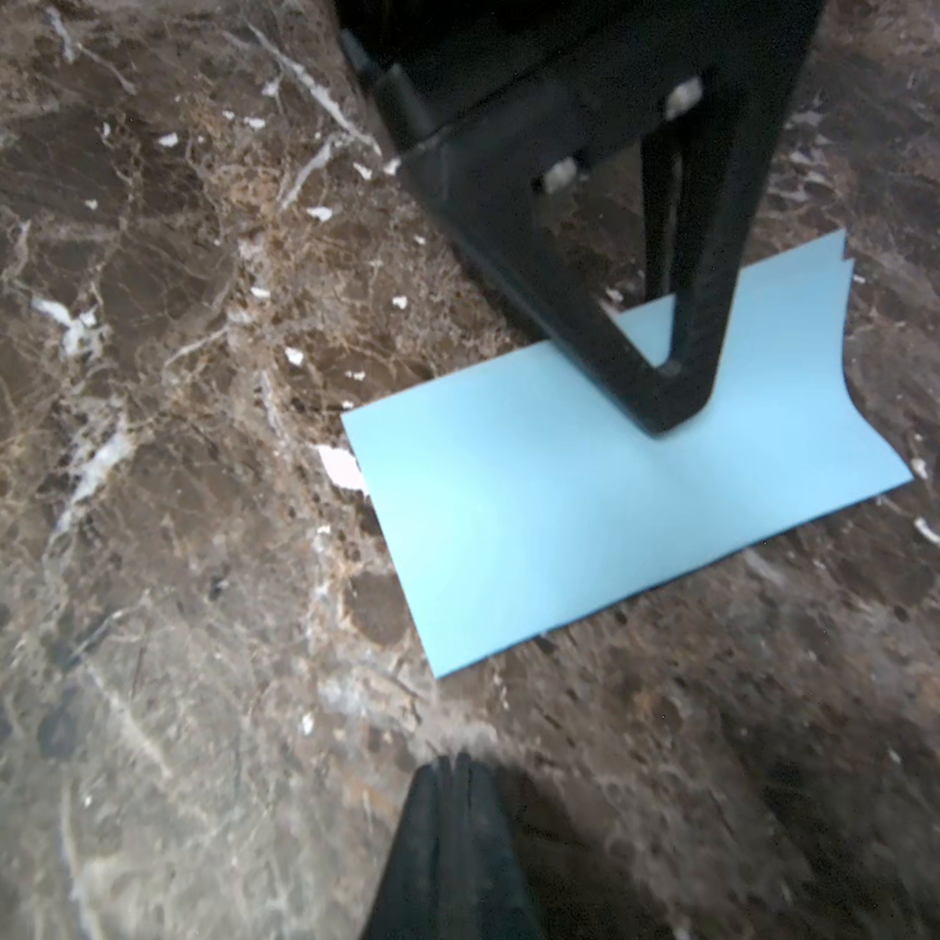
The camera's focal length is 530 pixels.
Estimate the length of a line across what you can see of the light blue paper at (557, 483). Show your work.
Real span ~ 12.4 cm
Edge pixels: (388, 546), (844, 379)
Span in the image = sqrt((844 - 388)**2 + (546 - 379)**2) = 486 px
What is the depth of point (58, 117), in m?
0.20
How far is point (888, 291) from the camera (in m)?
0.15
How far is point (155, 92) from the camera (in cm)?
20.1
